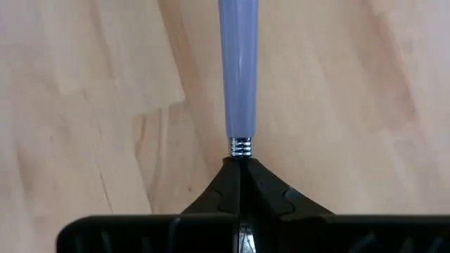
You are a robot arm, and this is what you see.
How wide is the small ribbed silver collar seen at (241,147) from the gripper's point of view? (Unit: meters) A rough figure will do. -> The width across the small ribbed silver collar seen at (241,147) works out to 0.01 m.
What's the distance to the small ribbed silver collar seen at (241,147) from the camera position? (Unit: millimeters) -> The small ribbed silver collar seen at (241,147) has a depth from the camera of 106 mm.
